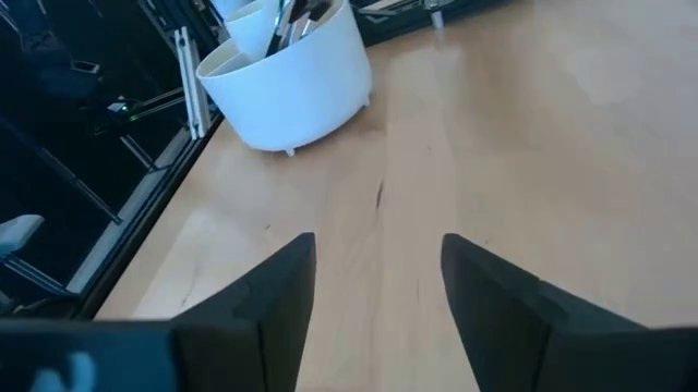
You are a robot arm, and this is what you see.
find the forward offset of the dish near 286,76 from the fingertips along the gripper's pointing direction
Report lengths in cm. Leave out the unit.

18.9

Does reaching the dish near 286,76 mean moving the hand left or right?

left

